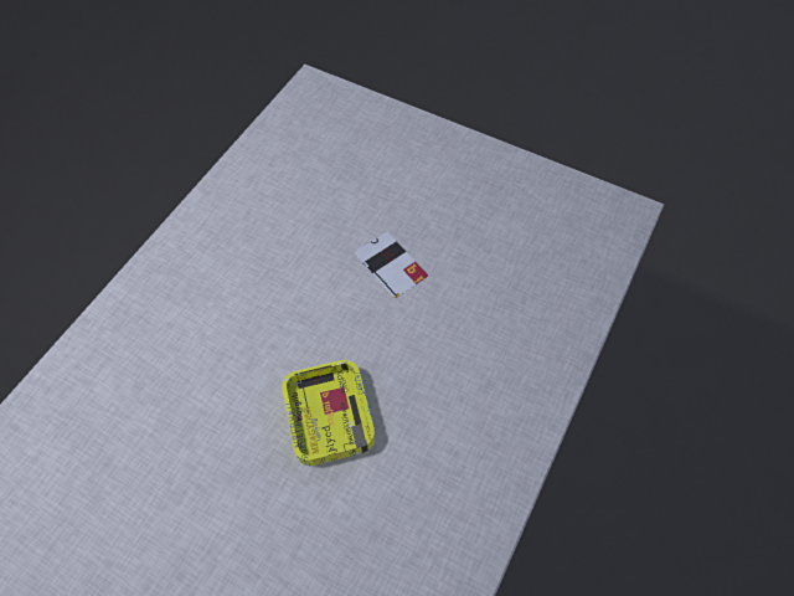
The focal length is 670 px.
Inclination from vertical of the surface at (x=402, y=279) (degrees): 90 degrees
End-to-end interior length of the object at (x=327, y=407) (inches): 3.7 inches
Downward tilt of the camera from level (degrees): 60 degrees
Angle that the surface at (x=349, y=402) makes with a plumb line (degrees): 90 degrees
